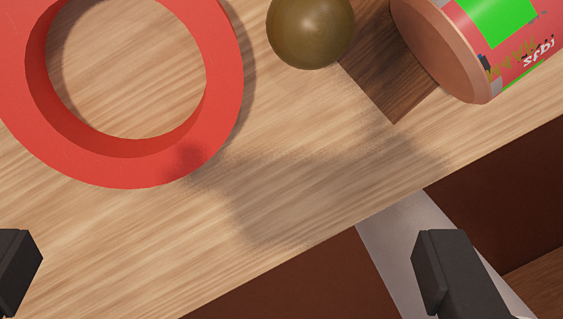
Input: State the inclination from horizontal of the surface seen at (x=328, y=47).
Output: Roughly 24°
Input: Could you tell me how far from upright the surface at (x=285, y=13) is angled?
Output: Roughly 41°
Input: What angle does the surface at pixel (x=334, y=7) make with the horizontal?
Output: Roughly 36°
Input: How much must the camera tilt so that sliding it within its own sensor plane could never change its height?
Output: Roughly 26°
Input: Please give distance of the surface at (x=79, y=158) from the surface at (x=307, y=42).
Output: Roughly 118 mm
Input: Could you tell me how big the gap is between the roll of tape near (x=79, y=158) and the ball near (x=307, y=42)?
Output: Roughly 14 mm
